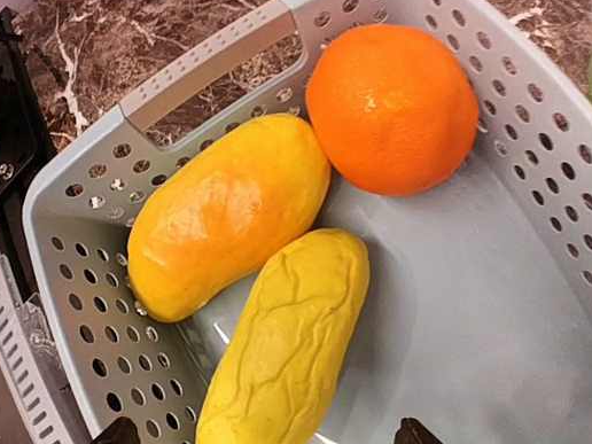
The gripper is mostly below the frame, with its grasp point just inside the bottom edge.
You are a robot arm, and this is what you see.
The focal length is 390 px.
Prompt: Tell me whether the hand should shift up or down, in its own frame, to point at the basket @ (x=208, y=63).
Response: up

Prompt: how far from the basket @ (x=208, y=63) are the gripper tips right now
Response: about 133 millimetres

